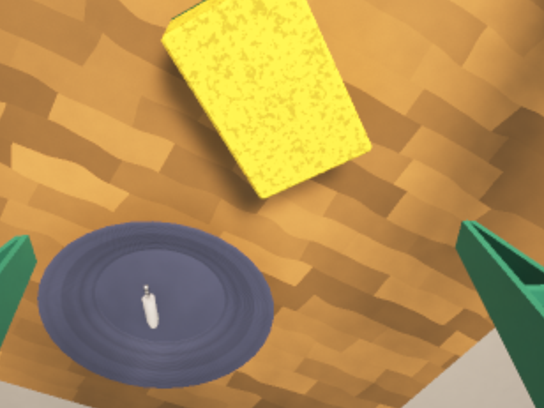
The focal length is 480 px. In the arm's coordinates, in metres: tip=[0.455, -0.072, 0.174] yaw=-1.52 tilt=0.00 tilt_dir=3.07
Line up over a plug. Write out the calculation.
Plug: pixel (151, 308)
Where the gripper would land: (240, 53)
Gap right in the image ≈ -0.078 m
Gap up in the image ≈ -0.207 m
Image right, in the arm's axes = (cos(yaw), sin(yaw)) = (cos(-1.52), sin(-1.52)) = (0.051, -0.999)
Image up, in the arm's axes = (-sin(yaw), cos(yaw)) = (0.999, 0.051)
Move = gap right × image right + gap up × image up = -0.078 × (0.051, -0.999) + (-0.207) × (0.999, 0.051) = (-0.211, 0.067) m
New position = tip + move = (0.455, -0.072) + (-0.211, 0.067) = (0.244, -0.005) m
Length of the move = √((-0.211)² + 0.067²) = 0.221 m
Already lined up (within 0.02 m)? 0.221 ≥ 0.02, so no
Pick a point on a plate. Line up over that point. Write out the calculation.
Plate: pixel (188, 294)
Where the gripper would land: (240, 53)
Gap right in the image ≈ -0.048 m
Gap up in the image ≈ -0.204 m
Image right, in the arm's axes = (cos(yaw), sin(yaw)) = (cos(-1.52), sin(-1.52)) = (0.051, -0.999)
Image up, in the arm's axes = (-sin(yaw), cos(yaw)) = (0.999, 0.051)
Move = gap right × image right + gap up × image up = -0.048 × (0.051, -0.999) + (-0.204) × (0.999, 0.051) = (-0.206, 0.038) m
New position = tip + move = (0.455, -0.072) + (-0.206, 0.038) = (0.249, -0.034) m
Length of the move = √((-0.206)² + 0.038²) = 0.209 m
Already lined up (within 0.02 m)? 0.209 ≥ 0.02, so no
